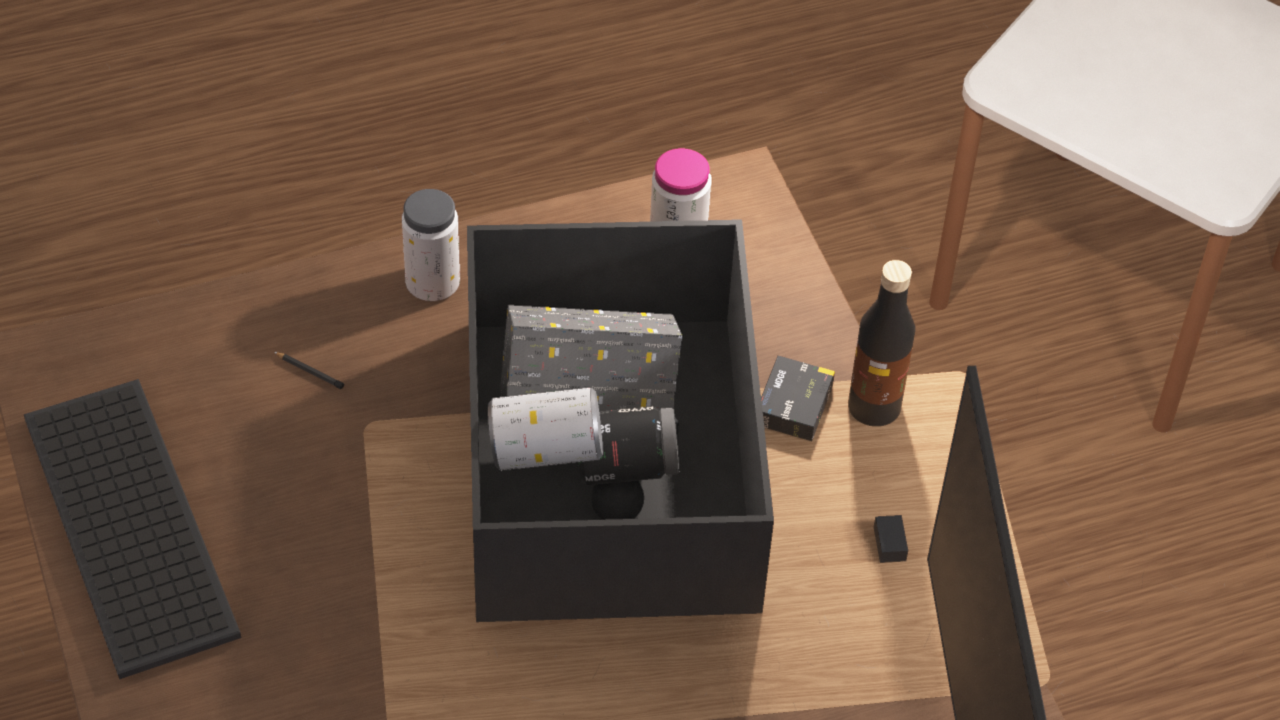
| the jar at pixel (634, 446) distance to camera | 8.9 ft |
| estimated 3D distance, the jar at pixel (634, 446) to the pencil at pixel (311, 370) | 1.4 ft |
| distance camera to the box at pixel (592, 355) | 9.0 ft |
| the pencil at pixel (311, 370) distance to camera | 9.5 ft |
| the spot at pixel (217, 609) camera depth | 8.8 ft |
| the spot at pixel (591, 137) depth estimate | 13.4 ft |
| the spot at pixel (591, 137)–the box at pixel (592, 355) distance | 4.5 ft |
